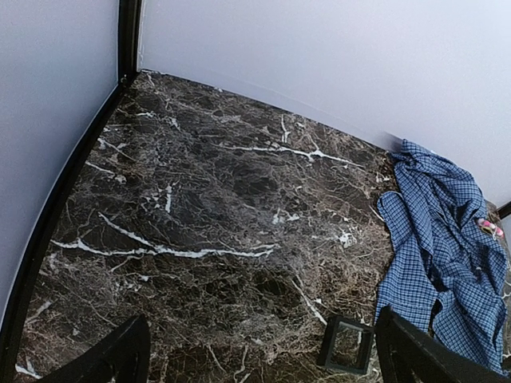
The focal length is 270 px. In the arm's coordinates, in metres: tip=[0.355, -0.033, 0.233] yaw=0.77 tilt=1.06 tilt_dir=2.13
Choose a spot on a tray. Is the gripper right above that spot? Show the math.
Tray: at (347, 345)
Going straight down, the gripper lands at: (190, 346)
Error right in the picture ~ 0.205 m
Error up in the picture ~ -0.005 m
Picture right, in the arm's axes = (cos(yaw), sin(yaw)) = (cos(0.77), sin(0.77)) = (0.718, 0.696)
Picture up, in the arm's axes = (-sin(yaw), cos(yaw)) = (-0.696, 0.718)
Move = error right * picture right + error up * picture up = 0.205 * (0.718, 0.696) + (-0.005) * (-0.696, 0.718) = (0.151, 0.139) m
New position = tip + move = (0.355, -0.033) + (0.151, 0.139) = (0.506, 0.106) m
Distance to move = sqrt(0.151**2 + 0.139**2) = 0.205 m
Lined up (within 0.02 m)? 0.205 >= 0.02, so no
